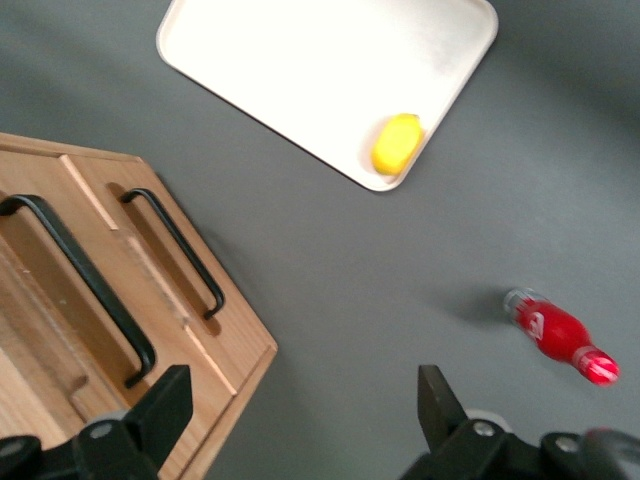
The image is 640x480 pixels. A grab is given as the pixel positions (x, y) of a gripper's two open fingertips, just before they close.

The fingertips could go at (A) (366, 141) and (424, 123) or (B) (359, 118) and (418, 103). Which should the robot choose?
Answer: A

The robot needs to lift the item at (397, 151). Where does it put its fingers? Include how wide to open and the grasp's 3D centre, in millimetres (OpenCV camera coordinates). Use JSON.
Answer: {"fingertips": [[372, 132], [418, 158]], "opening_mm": 67, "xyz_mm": [91, -122, 495]}

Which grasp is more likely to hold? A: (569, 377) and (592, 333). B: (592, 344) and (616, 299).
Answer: A

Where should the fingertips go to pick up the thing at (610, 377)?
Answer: [[562, 364], [604, 344]]

